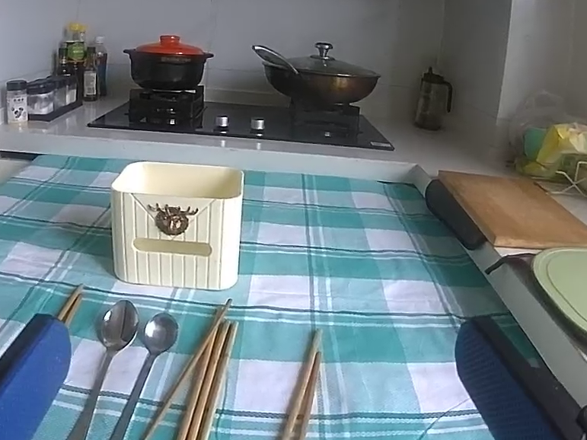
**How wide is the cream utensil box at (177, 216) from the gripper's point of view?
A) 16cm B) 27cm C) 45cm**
A

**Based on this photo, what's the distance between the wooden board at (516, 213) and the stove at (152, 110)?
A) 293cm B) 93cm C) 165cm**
B

